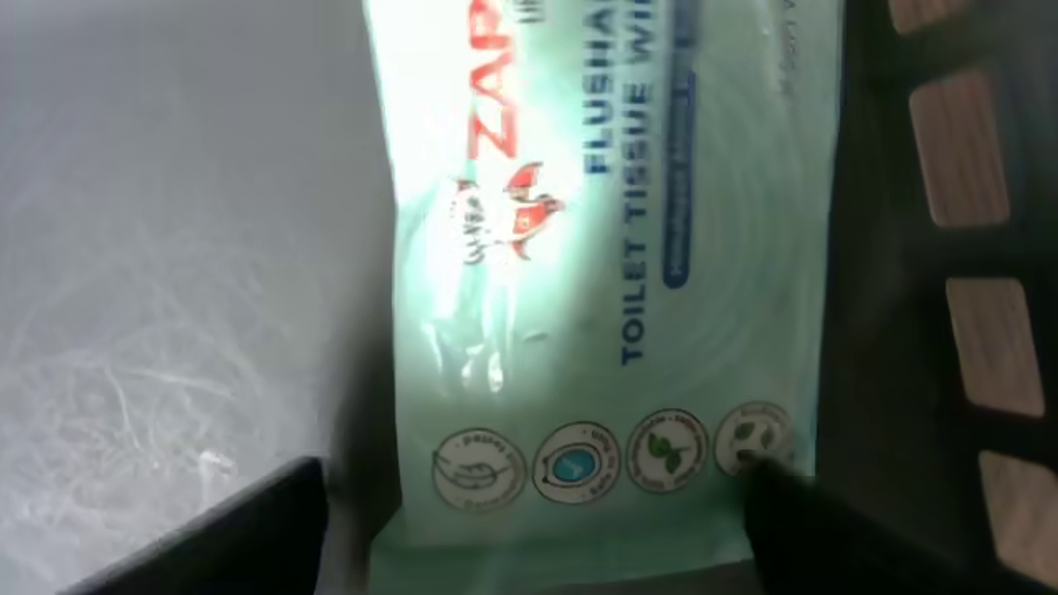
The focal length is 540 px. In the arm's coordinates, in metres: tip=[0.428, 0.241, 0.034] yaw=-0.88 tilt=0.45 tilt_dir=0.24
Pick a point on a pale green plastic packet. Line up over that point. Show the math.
Pale green plastic packet: pixel (612, 126)
Where the gripper would land: (527, 487)
Offset right in the image ≈ 0.009 m
Offset up in the image ≈ 0.059 m
Image right, in the arm's axes = (cos(yaw), sin(yaw)) = (cos(-0.88), sin(-0.88)) = (0.637, -0.771)
Image up, in the arm's axes = (-sin(yaw), cos(yaw)) = (0.771, 0.637)
Move = offset right × image right + offset up × image up = 0.009 × (0.637, -0.771) + 0.059 × (0.771, 0.637) = (0.051, 0.031) m
Goal = tip + move = (0.428, 0.241) + (0.051, 0.031) = (0.479, 0.272) m
Distance to move = √(0.051² + 0.031²) = 0.060 m
Already lined up (within 0.02 m)? 0.060 ≥ 0.02, so no
